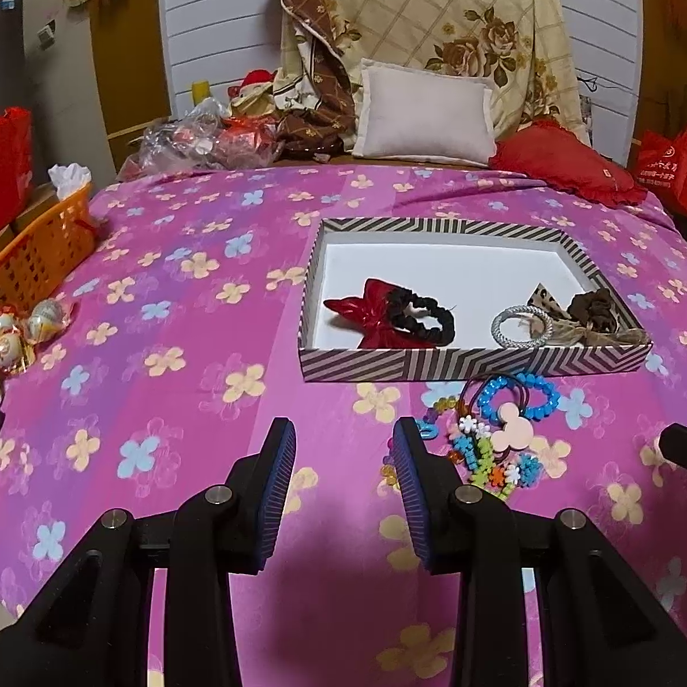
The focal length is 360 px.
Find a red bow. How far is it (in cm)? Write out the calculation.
Position in the image: (374, 317)
Edges: (337, 314), (452, 314)
Size in pixels = 452 − 337 = 115 px
True size ≈ 10.4 cm
Depth = focal length × true size / size in pixels = 360 × 10.4 / 115 = 32.6 cm
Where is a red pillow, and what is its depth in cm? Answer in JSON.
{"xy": [571, 167], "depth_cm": 64.1}
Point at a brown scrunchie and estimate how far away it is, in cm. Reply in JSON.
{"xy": [594, 306], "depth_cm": 27.8}
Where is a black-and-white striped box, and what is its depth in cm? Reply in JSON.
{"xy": [473, 361], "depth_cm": 25.3}
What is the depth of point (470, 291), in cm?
35.6
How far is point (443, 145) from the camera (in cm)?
83.1
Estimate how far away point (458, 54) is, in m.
0.80
